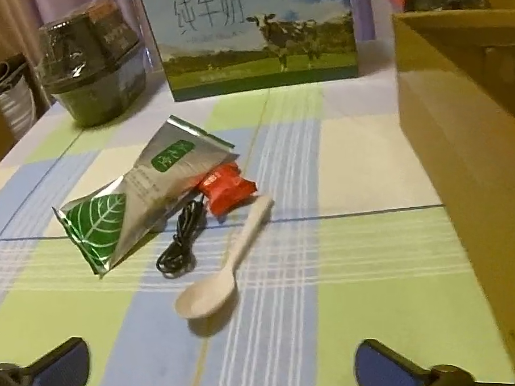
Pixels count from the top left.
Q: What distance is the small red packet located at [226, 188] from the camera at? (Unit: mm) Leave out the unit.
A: 385
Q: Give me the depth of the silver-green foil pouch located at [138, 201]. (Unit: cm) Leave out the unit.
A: 38.4
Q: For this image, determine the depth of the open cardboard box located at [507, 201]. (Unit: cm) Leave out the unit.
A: 19.4
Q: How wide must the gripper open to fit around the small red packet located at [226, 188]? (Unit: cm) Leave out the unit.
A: 3.9
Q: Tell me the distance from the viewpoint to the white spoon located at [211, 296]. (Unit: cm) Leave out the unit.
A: 31.1
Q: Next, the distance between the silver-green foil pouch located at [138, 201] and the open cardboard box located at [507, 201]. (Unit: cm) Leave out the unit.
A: 30.0
